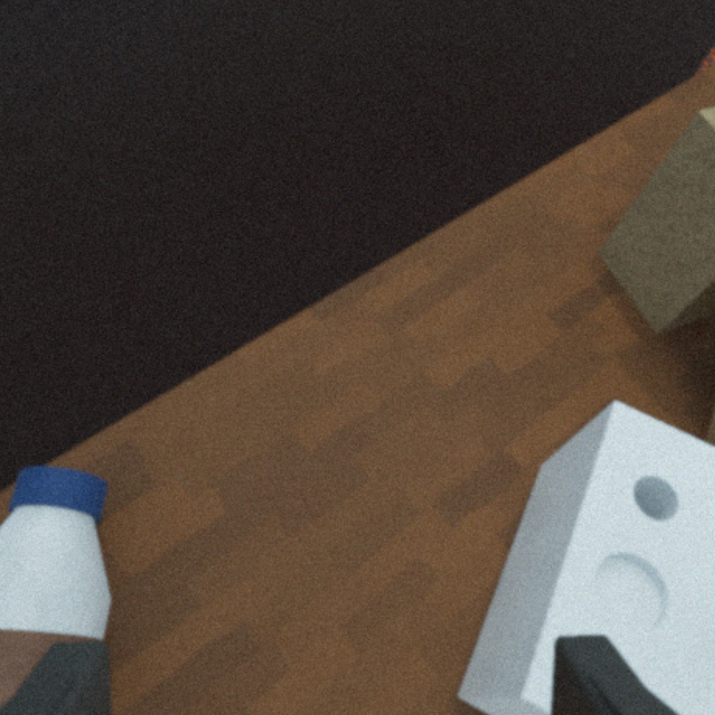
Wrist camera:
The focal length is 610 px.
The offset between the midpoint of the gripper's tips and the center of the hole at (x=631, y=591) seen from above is 9.5 centimetres.
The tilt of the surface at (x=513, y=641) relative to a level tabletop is 90°.
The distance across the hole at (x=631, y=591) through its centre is 2.2 centimetres.
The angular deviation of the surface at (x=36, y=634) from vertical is 61°.
